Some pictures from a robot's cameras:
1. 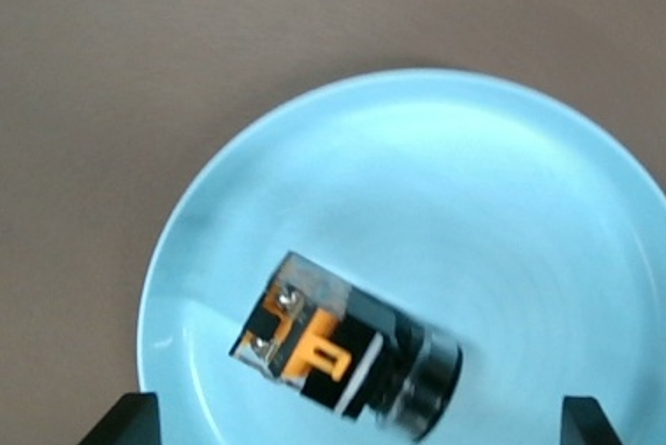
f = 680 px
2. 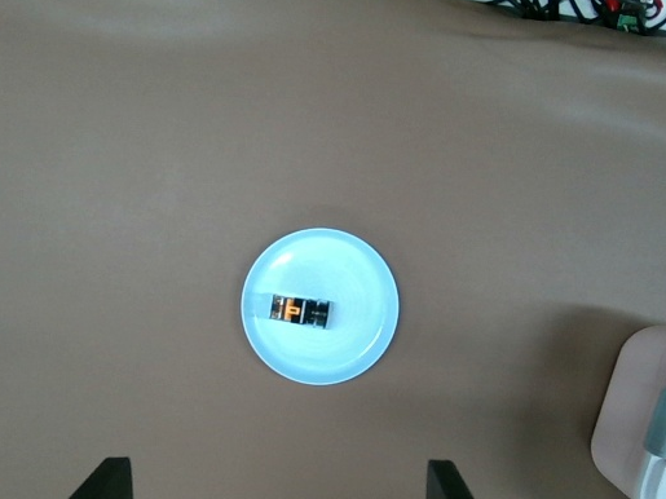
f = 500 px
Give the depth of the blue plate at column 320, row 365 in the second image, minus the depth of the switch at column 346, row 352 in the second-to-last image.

406 mm

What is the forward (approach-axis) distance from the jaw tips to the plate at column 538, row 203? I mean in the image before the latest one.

68 mm

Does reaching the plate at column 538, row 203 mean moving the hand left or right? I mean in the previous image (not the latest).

Right

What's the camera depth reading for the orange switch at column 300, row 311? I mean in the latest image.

575 mm

